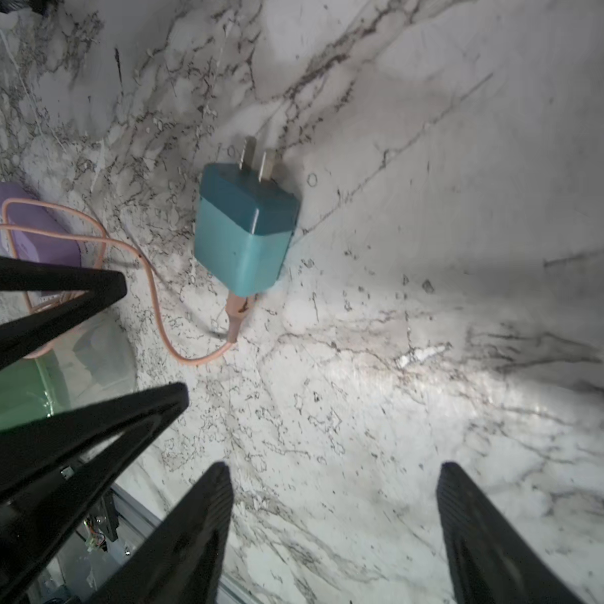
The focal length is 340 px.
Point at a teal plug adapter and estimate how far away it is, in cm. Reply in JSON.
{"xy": [248, 210], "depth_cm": 13.9}
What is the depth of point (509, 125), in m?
0.104
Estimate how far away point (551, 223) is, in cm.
10.3
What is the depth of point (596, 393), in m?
0.105
